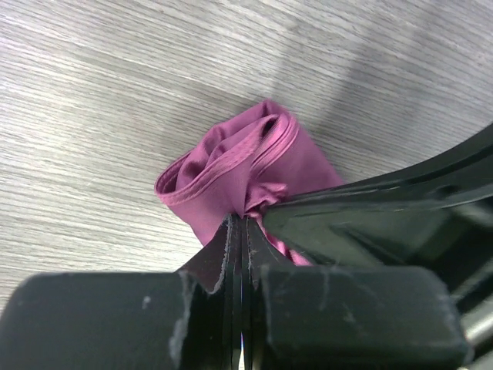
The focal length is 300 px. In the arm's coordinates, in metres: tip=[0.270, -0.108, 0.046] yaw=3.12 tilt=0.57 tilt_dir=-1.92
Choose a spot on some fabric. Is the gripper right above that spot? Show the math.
Fabric: at (257, 158)
Spot straight below the gripper: (229, 198)
Error right in the picture ≈ 0.009 m
Error up in the picture ≈ 0.031 m
Picture right, in the arm's axes = (cos(yaw), sin(yaw)) = (cos(3.12), sin(3.12)) = (-1.000, 0.022)
Picture up, in the arm's axes = (-sin(yaw), cos(yaw)) = (-0.022, -1.000)
Move = error right · picture right + error up · picture up = 0.009 · (-1.000, 0.022) + 0.031 · (-0.022, -1.000) = (-0.010, -0.031) m
Target = tip + move = (0.270, -0.108) + (-0.010, -0.031) = (0.260, -0.139) m
Length of the move = √((-0.010)² + (-0.031)²) = 0.033 m
Lined up (within 0.02 m)? 0.033 ≥ 0.02, so no
